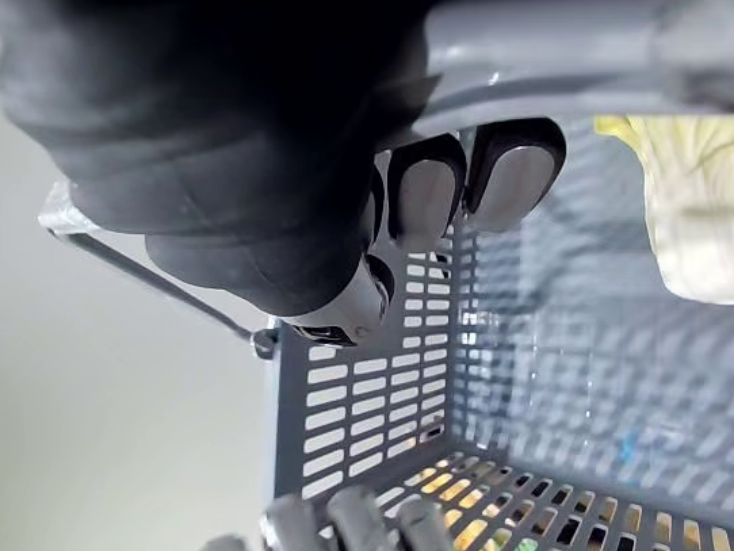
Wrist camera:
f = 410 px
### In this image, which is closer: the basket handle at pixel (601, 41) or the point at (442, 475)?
The basket handle at pixel (601, 41).

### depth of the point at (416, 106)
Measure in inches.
2.6 in.

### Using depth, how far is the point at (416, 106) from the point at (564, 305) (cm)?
26.5 cm.

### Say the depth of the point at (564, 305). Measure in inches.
11.5 in.

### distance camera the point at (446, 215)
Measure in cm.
10.6 cm.

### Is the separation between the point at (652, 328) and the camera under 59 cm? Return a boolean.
True

